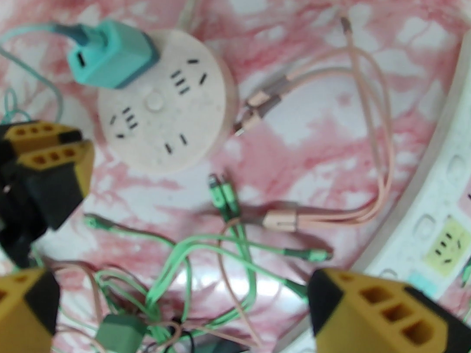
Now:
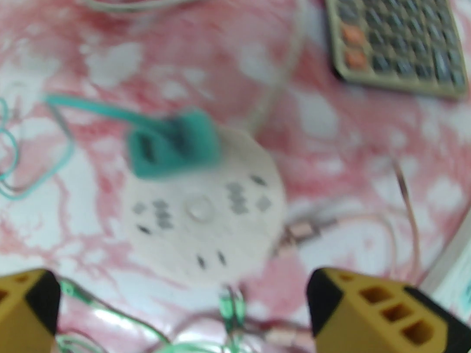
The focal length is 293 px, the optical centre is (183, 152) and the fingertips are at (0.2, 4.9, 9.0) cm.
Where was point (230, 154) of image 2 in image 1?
[165, 50]
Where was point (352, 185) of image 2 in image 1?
[301, 45]
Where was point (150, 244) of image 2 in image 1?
[128, 147]
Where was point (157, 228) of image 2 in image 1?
[128, 131]
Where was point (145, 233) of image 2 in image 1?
[121, 138]
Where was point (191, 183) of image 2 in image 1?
[142, 83]
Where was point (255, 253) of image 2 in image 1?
[209, 126]
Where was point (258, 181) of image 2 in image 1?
[193, 61]
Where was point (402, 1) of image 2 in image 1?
out of view
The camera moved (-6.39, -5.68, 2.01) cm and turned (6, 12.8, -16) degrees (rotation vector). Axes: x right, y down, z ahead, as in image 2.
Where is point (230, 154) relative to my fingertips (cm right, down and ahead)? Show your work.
Match in image 1: (165, 50)
Lens distortion: small
Without the rotation = (165, 50) rotated by (-6, -12.8, 16) degrees = (125, 71)
Shift in x = 125 − 230 = -105 px
Pixels from centre = 125 − 183 = -58 px
Depth = (focal length × move right − pixels from centre × move ahead) ÷ shift = (293 × (-6.39) − (-58) × 2.01) ÷ (-105) = (-1872.27 − (-116.58)) ÷ (-105) = -1755.69 ÷ (-105) = 16.7 cm
Right of the camera = (x − centre x) × depth ÷ focal length = (230 − 183) × 16.7 ÷ 293 = 2.7 cm
Down from the camera = (y − centre y) × depth ÷ focal length = (154 − 152) × 16.7 ÷ 293 = 0.1 cm
From the fingertips = (right, down, depth) − fingertips = (2.7, 0.1, 16.7) − (0.2, 4.9, 9.0) = (2.5, -4.8, 7.7) cm
Between the fingers? no
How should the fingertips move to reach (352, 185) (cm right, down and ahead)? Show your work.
Match in image 1: (301, 45)
Lens distortion: too large to triangulate
Depth by eye ≈ 17.5 cm
Right of the camera ≈ 11.7 cm
Down from the camera ≈ 2.3 cm
From the fingertips = (right, down, depth) − fingertips = (11.7, 2.3, 17.5) − (0.2, 4.9, 9.0) = (11.5, -2.6, 8.5) cm
Between the fingers? no
